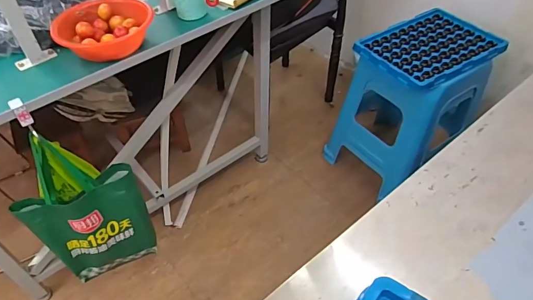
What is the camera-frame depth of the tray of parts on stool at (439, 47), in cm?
115.7
